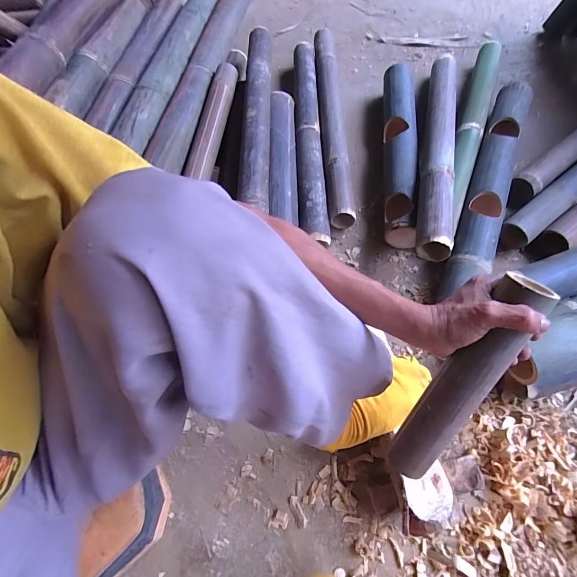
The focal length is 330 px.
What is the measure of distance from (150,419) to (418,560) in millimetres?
473

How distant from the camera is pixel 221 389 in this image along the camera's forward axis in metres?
0.224

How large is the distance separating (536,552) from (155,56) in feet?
3.869

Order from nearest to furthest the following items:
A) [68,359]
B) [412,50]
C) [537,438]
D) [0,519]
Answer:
1. [68,359]
2. [0,519]
3. [537,438]
4. [412,50]

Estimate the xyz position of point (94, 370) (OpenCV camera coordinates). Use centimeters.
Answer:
(-10.6, 4.5, 20.5)

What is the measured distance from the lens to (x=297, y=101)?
815 millimetres

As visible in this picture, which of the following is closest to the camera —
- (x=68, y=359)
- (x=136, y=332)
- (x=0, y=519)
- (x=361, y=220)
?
(x=136, y=332)

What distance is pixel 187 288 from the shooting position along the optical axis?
0.165 m

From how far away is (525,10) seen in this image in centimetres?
88.9

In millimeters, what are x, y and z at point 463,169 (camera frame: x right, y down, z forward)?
(376, -253, 655)

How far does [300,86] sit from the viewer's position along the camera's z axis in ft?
2.717

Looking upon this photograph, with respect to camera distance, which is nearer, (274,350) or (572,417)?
(274,350)

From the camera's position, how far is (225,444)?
57.3cm

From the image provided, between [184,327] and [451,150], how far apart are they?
661 mm

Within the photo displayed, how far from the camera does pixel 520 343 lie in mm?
292

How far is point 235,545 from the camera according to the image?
0.517 m

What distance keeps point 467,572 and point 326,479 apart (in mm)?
216

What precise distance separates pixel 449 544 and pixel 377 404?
233mm

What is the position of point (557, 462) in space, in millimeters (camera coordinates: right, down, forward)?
(400, 255, 463)

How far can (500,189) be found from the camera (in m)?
0.612

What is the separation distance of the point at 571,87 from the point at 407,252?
2.051 feet

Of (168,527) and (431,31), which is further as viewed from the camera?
(431,31)

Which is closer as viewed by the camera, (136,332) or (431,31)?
(136,332)
